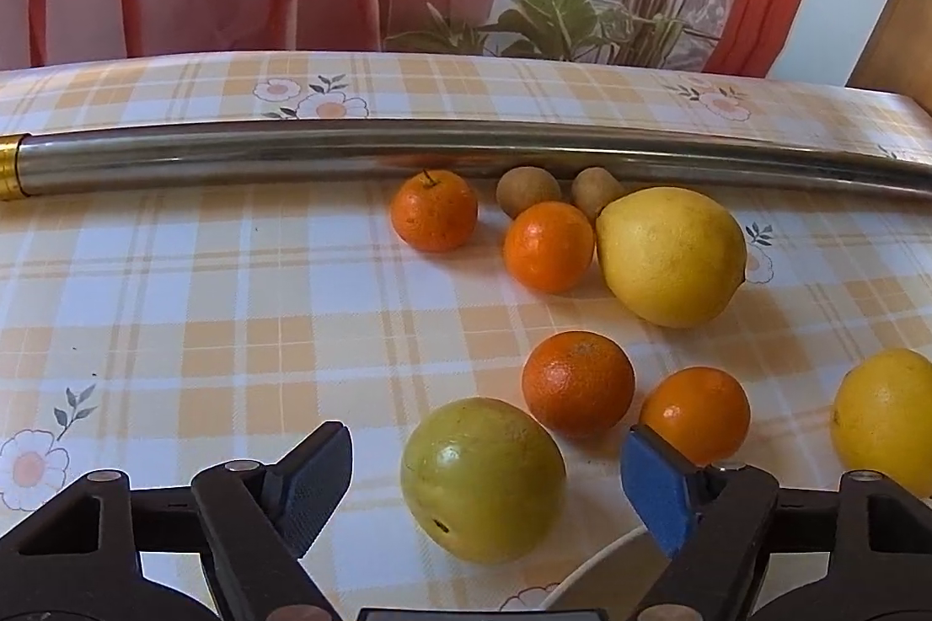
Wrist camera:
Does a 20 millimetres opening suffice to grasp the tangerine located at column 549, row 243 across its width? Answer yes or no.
no
